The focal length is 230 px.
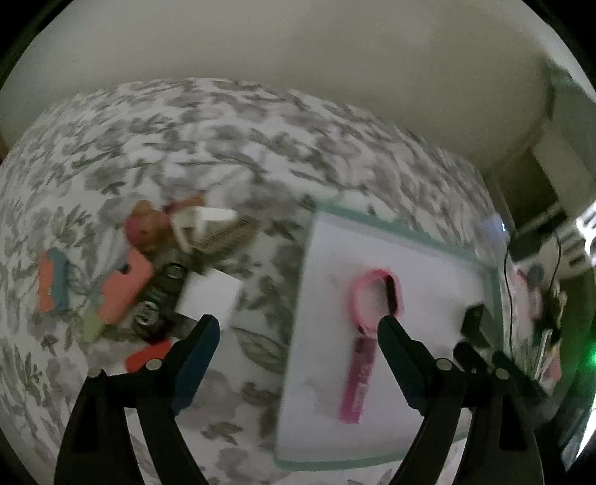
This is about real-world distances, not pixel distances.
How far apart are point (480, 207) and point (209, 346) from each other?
1.657 ft

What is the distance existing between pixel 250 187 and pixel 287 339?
15.4cm

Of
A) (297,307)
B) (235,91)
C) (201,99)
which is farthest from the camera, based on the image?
(235,91)

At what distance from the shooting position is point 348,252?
228mm

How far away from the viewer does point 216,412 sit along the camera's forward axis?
14.7 centimetres

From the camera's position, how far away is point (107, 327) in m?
0.148

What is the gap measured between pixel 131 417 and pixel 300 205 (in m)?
0.271

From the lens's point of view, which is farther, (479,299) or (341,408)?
(479,299)

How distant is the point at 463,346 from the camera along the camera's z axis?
0.158 metres

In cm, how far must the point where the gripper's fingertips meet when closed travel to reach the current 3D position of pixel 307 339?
6.7

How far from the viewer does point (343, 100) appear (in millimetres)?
389

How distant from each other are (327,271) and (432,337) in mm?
143

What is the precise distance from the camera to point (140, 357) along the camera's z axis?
131 millimetres

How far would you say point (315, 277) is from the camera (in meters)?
0.211

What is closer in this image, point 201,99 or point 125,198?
point 125,198

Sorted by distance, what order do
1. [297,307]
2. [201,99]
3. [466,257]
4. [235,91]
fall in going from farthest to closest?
[235,91]
[201,99]
[466,257]
[297,307]

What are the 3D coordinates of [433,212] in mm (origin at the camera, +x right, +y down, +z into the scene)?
(201, -65, 292)

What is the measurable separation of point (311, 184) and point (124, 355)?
25.3 centimetres

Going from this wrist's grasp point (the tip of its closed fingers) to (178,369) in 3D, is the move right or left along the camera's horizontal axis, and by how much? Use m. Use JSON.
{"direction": "left", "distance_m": 0.042}

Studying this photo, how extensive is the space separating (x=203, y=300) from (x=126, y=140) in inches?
10.99

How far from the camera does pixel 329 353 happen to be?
185mm

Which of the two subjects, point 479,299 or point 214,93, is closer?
point 479,299

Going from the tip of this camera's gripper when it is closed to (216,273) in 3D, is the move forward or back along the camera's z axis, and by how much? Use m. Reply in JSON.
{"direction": "forward", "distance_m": 0.034}

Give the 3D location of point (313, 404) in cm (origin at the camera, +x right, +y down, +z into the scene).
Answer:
(1.4, 12.5, 16.4)

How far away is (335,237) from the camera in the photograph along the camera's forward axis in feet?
0.761

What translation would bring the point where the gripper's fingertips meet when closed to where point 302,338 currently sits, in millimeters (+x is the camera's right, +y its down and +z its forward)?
(5, 35, 55)

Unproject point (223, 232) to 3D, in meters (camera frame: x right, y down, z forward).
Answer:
(-0.055, -0.018, 0.166)
